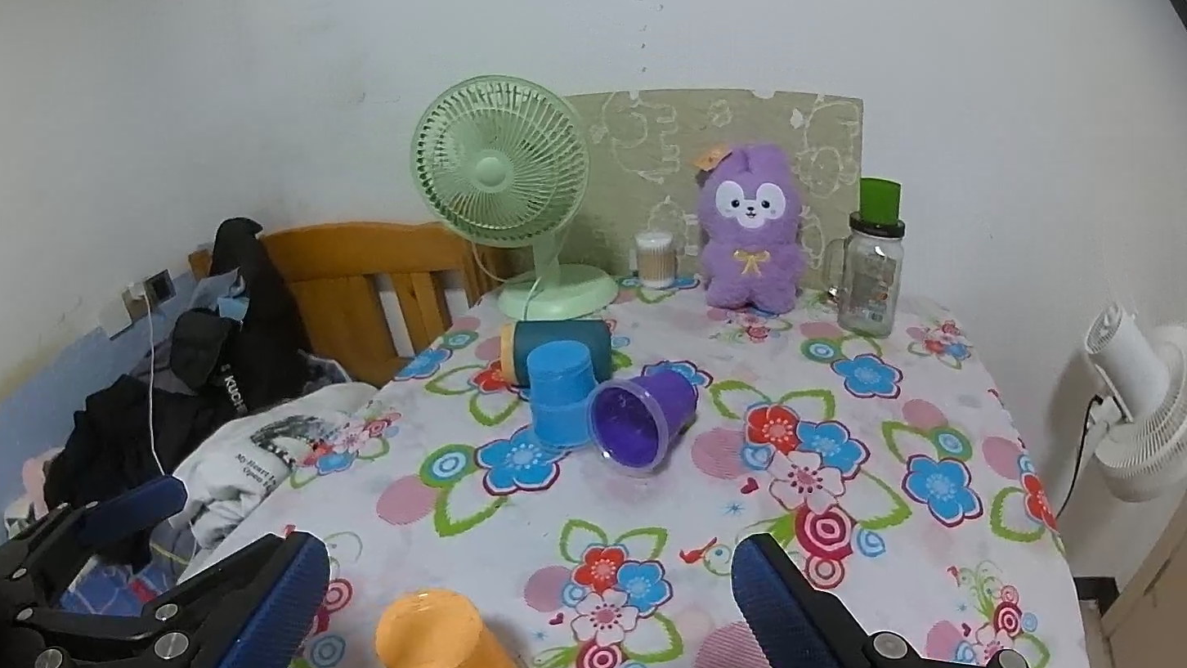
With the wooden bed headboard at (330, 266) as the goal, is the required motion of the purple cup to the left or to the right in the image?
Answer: Left
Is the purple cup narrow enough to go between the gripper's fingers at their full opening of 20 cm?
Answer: Yes
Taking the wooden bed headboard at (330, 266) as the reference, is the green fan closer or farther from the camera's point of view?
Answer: Closer
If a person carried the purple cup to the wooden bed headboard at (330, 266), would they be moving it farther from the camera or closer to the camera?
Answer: Farther
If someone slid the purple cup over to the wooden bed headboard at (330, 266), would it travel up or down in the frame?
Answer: Up
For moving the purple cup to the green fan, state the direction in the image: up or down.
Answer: Up
